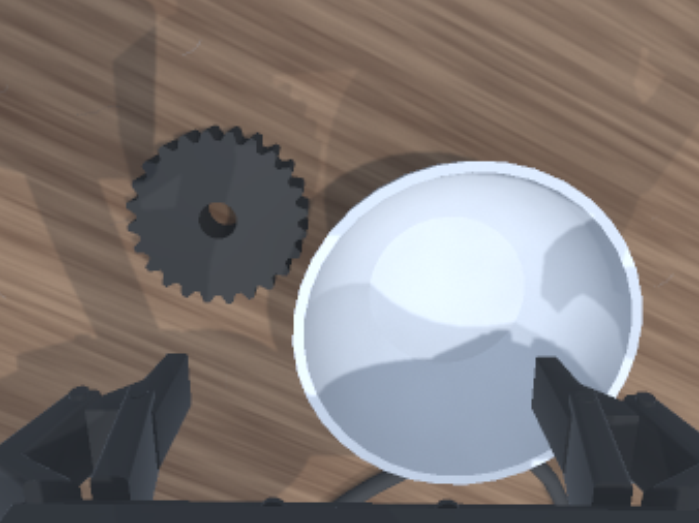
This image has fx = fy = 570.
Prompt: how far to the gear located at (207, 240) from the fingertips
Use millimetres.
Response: 62 millimeters

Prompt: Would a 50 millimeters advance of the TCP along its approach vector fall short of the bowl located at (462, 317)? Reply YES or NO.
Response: NO

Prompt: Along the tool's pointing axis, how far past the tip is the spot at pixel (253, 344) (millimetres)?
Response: 25 millimeters

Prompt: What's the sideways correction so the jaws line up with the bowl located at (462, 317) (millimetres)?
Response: right 34 millimeters

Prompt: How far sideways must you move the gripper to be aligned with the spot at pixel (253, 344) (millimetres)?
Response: left 37 millimeters

